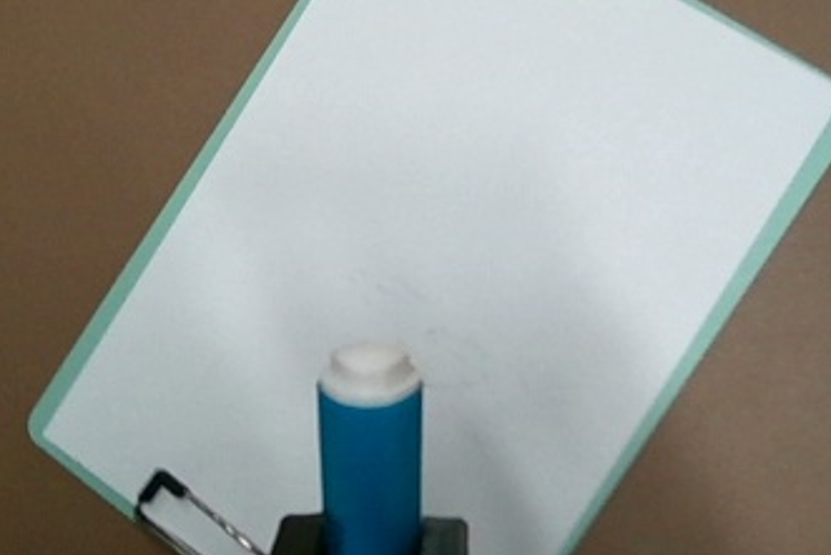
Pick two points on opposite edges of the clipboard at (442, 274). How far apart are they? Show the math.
Physical size ~ 22.1 cm
Edge pixels: (218, 127), (661, 418)
Apparent size = sqrt((661 - 218)**2 + (418 - 127)**2) = 530 px
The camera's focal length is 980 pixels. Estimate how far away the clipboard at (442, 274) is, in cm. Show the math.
Distance = focal length * physical size / apparent size = 980 * 22.1 / 530 = 40.9 cm
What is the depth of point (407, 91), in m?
0.41
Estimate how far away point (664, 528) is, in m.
0.37
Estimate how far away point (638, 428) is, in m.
0.38
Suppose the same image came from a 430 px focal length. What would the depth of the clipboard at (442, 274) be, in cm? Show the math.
Distance = focal length * physical size / apparent size = 430 * 22.1 / 530 = 17.9 cm
